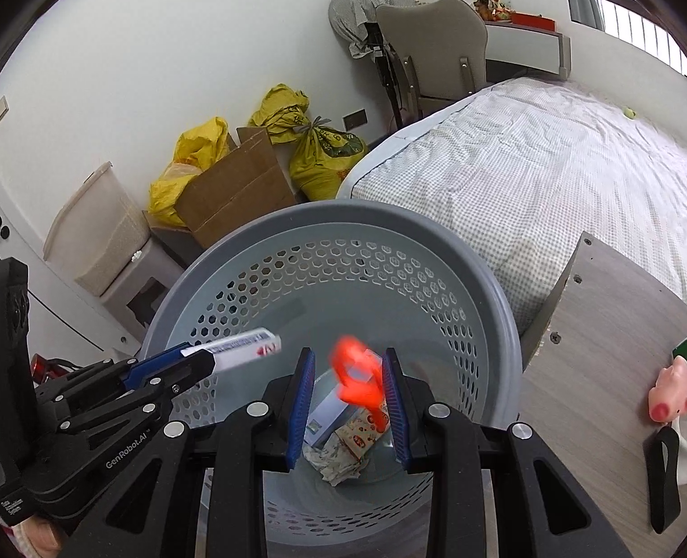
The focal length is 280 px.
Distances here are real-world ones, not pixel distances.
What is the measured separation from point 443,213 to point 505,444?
34.3 cm

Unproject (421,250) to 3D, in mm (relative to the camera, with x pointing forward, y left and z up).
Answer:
(199, -58, 22)

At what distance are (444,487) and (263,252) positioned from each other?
23.9 cm

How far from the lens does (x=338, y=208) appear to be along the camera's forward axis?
22.6 centimetres

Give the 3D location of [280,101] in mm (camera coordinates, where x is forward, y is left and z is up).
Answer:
(972, 264, 749)

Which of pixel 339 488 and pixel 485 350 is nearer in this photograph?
pixel 485 350

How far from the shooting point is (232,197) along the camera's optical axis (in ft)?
2.746

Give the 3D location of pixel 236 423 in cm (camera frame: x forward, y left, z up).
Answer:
(6.7, 3.1, -4.1)

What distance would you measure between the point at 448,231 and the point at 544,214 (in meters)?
0.250

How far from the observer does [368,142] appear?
4.966ft

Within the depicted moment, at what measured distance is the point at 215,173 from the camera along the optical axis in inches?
29.26

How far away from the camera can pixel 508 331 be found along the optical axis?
0.411 ft

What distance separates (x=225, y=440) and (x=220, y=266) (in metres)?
0.201

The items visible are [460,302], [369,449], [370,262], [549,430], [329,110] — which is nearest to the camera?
[549,430]

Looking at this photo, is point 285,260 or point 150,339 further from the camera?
point 285,260

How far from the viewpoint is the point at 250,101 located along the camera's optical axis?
96.4cm

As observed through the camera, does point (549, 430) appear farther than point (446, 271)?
No

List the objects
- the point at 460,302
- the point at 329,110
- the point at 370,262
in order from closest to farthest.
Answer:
1. the point at 460,302
2. the point at 370,262
3. the point at 329,110

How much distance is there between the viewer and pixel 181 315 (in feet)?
0.696

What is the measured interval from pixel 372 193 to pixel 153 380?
0.400 meters

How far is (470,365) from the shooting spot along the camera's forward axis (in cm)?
16.6

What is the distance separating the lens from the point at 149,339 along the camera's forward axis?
0.179 m

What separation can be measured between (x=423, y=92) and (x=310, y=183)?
680 millimetres
